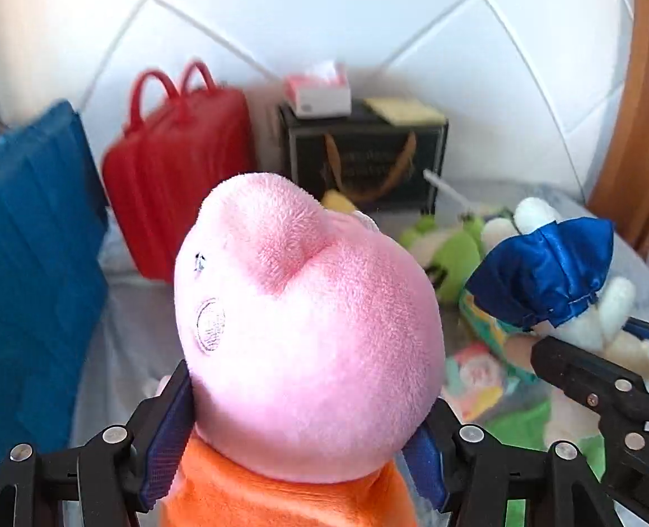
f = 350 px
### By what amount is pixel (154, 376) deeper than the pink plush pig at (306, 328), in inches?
around 11.1 inches

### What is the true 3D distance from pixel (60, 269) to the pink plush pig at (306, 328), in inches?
around 12.7 inches

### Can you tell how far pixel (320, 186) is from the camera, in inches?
around 21.9 inches

